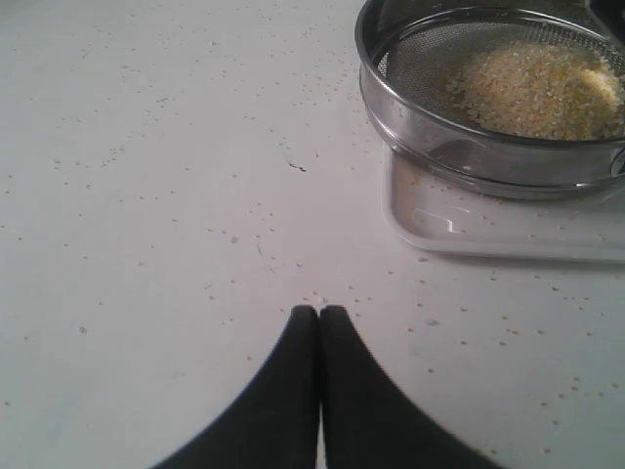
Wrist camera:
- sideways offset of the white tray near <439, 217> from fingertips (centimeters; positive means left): -7.4
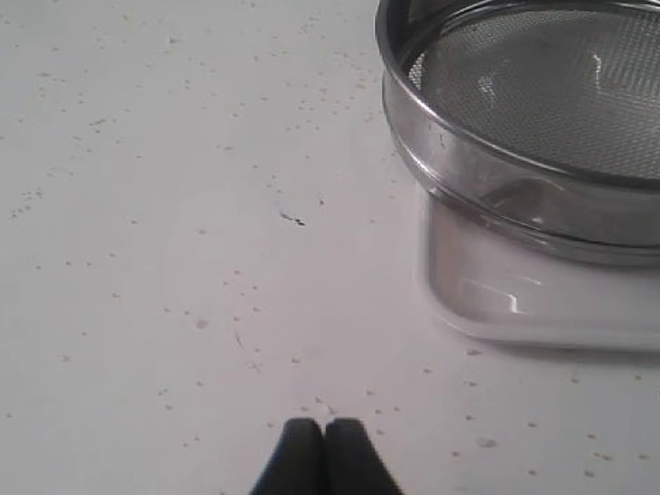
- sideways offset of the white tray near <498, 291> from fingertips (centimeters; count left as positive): -7.4
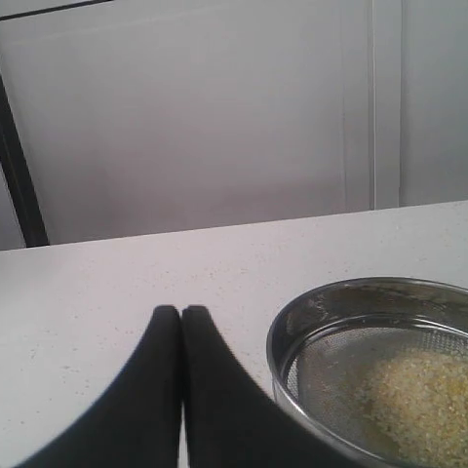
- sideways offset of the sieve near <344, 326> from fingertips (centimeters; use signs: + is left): -15.5
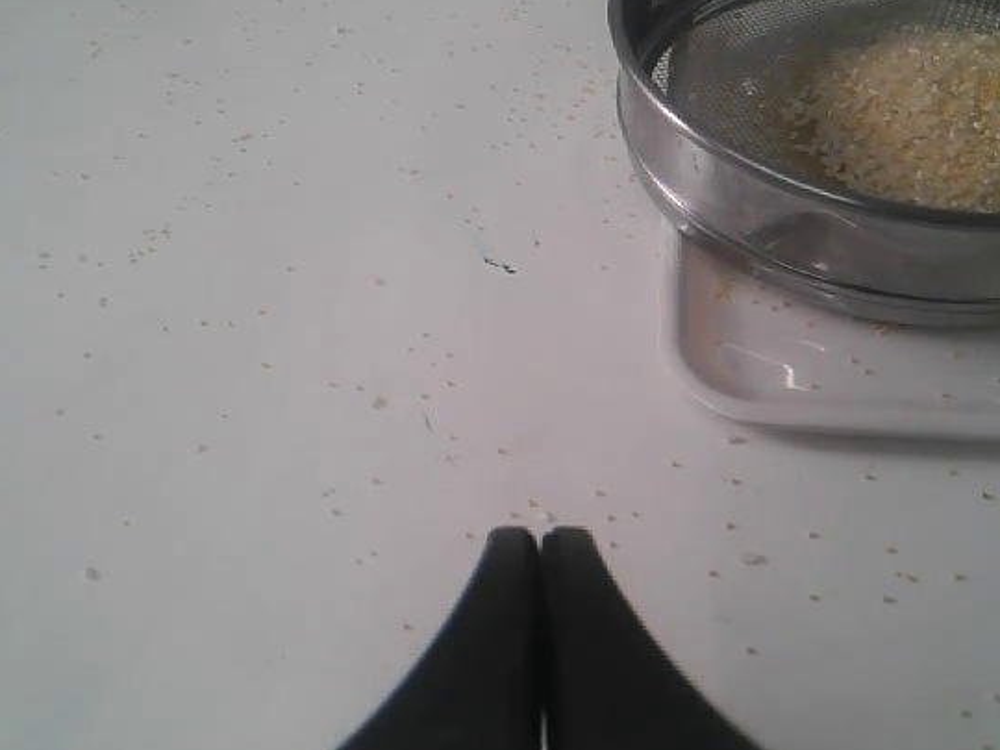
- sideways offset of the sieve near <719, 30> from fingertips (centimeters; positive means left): -7.7
